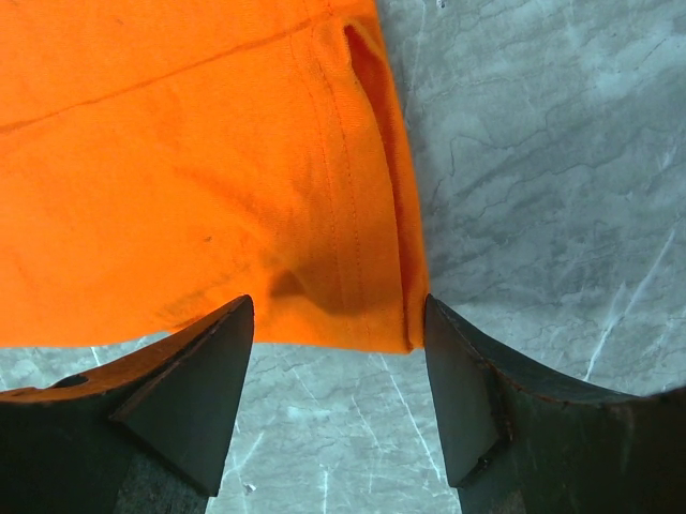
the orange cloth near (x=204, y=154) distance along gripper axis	4.0 centimetres
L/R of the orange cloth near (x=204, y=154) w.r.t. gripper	Left
